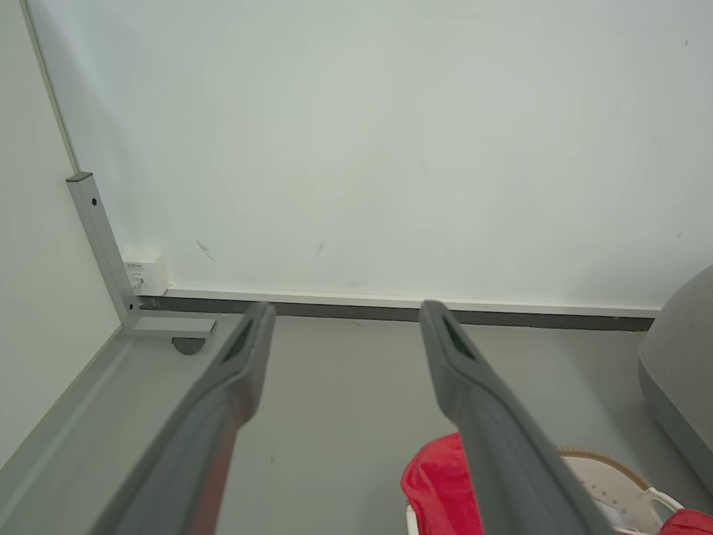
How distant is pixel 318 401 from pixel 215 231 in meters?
0.423

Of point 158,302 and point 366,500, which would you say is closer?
point 366,500

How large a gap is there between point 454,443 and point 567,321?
59.0 centimetres

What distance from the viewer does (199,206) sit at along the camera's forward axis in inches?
29.62

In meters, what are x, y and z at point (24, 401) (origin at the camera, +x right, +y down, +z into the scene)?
(-0.482, 0.195, 0.478)

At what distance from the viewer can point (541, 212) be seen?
0.748 meters

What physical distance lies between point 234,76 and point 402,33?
0.967ft

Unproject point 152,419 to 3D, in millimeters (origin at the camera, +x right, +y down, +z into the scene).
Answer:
(-365, 272, 614)

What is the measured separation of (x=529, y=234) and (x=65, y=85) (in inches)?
37.36

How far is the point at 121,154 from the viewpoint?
702 mm

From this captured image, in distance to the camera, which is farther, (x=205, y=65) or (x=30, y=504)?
(x=205, y=65)

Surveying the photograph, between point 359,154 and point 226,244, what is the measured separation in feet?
1.150

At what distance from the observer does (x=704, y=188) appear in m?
0.713

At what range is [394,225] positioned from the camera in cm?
76.8

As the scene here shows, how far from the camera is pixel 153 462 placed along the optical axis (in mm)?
59

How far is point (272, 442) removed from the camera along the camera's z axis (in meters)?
0.592

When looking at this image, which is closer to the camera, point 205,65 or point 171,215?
point 205,65

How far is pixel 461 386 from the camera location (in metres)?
0.080

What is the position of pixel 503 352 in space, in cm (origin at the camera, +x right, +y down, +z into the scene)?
(32.2, 18.7, 79.9)

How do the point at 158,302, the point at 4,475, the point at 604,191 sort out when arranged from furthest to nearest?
the point at 158,302 > the point at 604,191 > the point at 4,475

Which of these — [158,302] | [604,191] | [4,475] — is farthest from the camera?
[158,302]

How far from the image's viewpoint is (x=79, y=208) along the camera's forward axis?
0.584 metres

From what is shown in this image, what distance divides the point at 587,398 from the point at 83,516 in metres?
0.870
